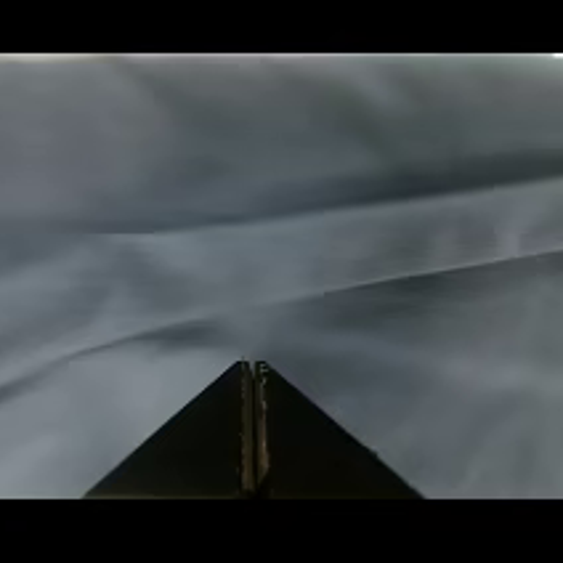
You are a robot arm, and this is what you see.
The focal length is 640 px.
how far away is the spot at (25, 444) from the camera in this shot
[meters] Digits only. 0.212
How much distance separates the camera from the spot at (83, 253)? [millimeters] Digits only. 215
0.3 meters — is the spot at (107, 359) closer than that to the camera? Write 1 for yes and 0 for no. 1
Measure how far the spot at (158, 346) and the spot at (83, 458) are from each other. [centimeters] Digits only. 4.8
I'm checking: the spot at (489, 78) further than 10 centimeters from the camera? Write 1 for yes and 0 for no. 1
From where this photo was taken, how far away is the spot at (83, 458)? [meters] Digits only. 0.228
